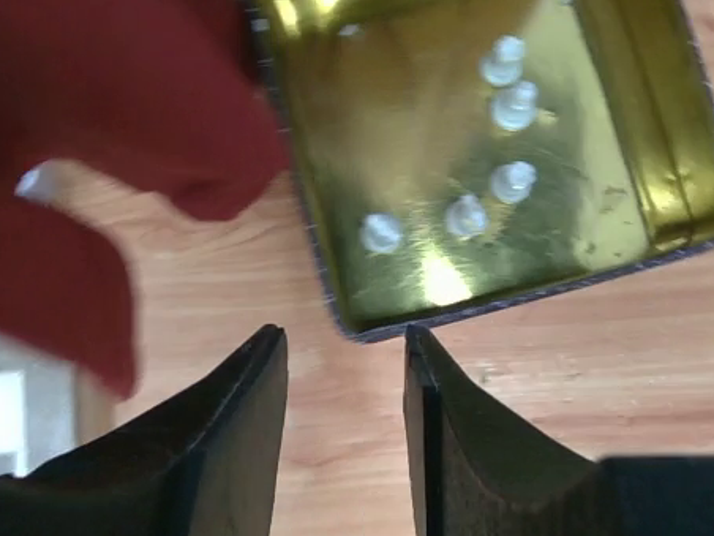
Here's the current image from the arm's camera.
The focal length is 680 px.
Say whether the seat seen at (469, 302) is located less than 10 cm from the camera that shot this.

This photo doesn't show any seat.

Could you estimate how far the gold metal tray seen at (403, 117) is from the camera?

roughly 32.0 cm

